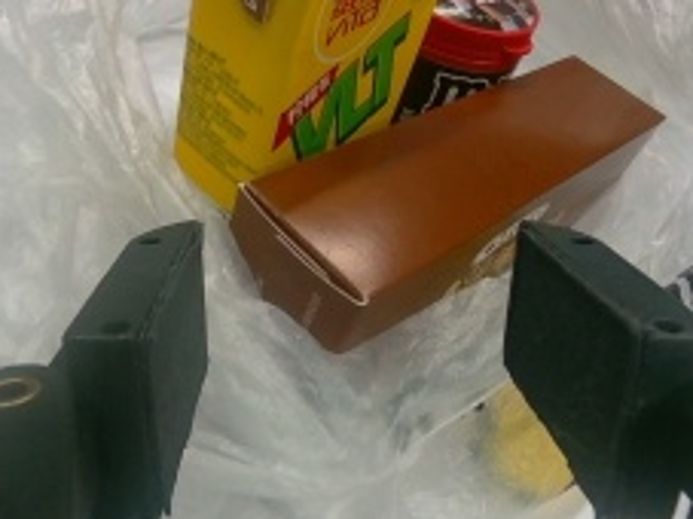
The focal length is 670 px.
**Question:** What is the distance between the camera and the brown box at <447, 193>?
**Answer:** 0.199 metres

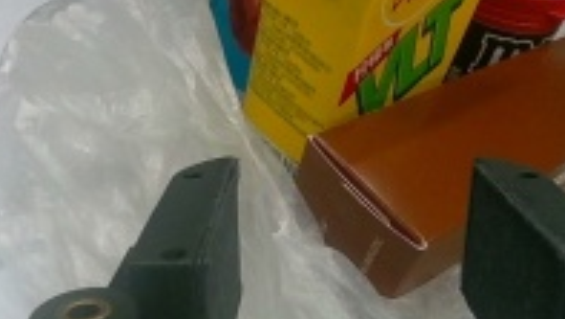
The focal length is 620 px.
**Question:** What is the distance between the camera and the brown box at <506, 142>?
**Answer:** 0.201 metres

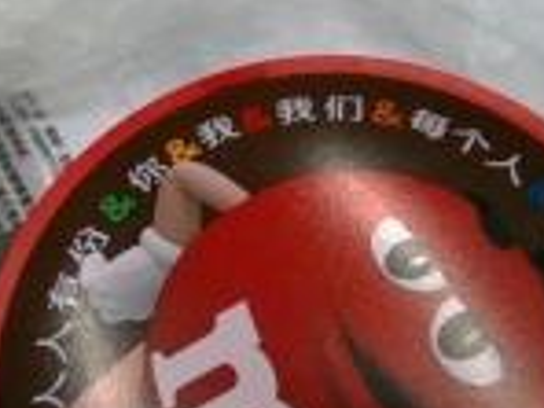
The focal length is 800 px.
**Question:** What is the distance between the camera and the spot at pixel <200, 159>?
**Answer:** 0.082 metres

